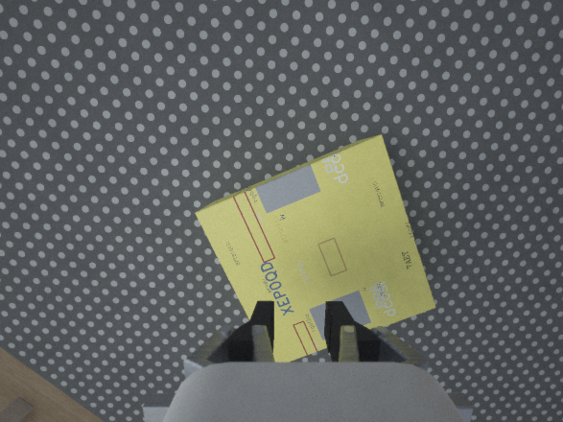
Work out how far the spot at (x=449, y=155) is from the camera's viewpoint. About 9.6 inches.
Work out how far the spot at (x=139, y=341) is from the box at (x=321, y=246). About 9.7 inches.
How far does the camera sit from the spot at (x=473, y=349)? About 11.4 inches.
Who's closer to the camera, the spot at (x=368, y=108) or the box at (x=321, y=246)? The box at (x=321, y=246).
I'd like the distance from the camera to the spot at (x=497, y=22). About 8.7 inches.
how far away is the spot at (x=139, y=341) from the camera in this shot About 11.3 inches.
